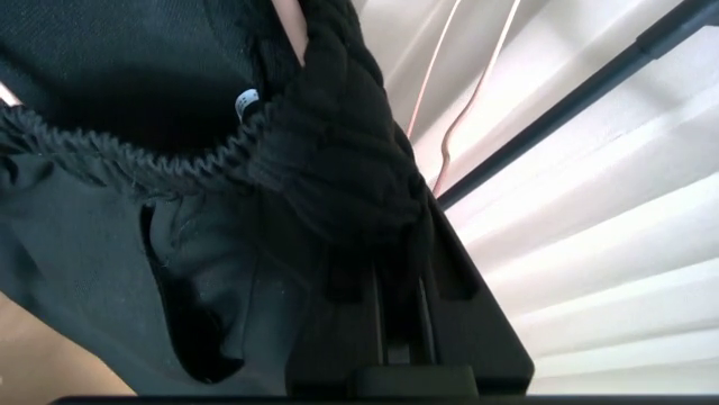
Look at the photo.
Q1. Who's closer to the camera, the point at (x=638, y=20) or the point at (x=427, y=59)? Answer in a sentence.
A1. Weighing the point at (x=638, y=20) against the point at (x=427, y=59) for camera distance, the nearer is the point at (x=638, y=20).

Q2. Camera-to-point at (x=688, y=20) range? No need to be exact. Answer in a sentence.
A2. Looking through the camera, the point at (x=688, y=20) is about 23 cm away.

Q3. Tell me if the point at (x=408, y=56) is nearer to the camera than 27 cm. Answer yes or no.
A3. no

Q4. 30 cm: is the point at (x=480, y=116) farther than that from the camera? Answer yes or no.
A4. yes

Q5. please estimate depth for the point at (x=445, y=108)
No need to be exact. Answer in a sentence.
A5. From the viewpoint of this photo, the point at (x=445, y=108) is 66 cm away.

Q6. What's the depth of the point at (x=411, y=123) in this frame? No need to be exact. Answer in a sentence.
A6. The depth of the point at (x=411, y=123) is 70 cm.

